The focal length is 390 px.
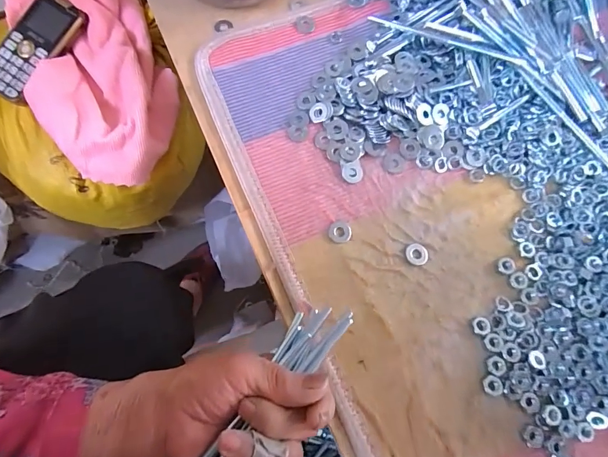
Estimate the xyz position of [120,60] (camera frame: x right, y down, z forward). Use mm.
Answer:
(-198, -180, 403)

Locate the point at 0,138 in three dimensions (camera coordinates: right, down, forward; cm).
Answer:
(-34.9, -10.4, 42.8)

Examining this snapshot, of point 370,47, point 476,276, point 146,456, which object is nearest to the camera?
point 146,456

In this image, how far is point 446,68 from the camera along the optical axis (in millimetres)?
375

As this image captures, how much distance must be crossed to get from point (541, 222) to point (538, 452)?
17.5cm

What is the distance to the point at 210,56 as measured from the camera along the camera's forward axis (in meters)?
0.361

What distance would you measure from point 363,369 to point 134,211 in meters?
0.335

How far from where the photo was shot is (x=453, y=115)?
0.358 m

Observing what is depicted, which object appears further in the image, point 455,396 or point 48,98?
point 48,98

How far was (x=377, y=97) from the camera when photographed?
1.164 feet

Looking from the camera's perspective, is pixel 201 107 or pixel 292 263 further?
pixel 201 107

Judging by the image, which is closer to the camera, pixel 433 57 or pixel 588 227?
pixel 588 227

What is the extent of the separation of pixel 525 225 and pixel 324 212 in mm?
171

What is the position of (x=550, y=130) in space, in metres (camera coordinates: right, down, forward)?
(0.219, -0.087, 0.356)

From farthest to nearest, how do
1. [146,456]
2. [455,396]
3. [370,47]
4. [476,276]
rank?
[370,47] > [476,276] > [455,396] > [146,456]

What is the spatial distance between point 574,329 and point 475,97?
20.6 centimetres

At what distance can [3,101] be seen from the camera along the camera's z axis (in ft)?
1.364

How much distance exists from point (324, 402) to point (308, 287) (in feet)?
0.313

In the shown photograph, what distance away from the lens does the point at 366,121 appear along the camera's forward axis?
0.353 metres

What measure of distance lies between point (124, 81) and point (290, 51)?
0.178m

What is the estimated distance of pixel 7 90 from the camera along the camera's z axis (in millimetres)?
389

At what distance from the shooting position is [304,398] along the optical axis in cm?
23.8

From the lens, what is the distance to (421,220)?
33.7cm
